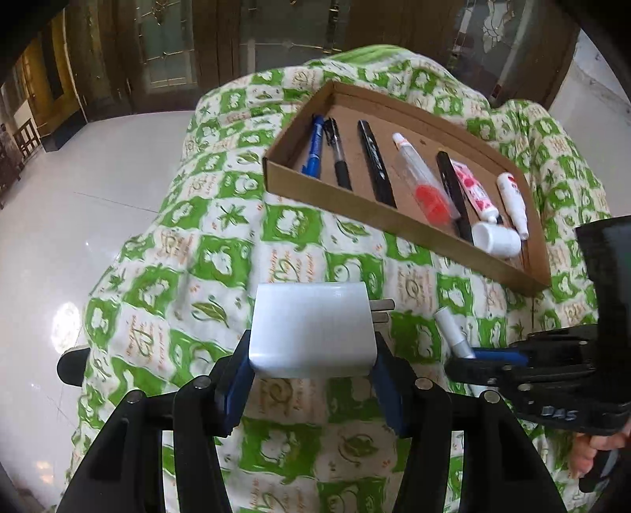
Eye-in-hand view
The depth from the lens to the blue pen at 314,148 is 21.2 centimeters.
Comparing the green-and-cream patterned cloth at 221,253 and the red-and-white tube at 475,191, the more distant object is the red-and-white tube.
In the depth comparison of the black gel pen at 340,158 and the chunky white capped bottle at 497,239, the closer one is the chunky white capped bottle.
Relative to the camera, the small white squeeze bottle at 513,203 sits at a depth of 21.5 centimeters.
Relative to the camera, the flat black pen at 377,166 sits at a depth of 20.1 centimeters.
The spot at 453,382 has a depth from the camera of 14.3 centimeters.
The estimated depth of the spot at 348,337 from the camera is 9.8 centimeters.
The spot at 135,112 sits 112.4 centimeters from the camera.
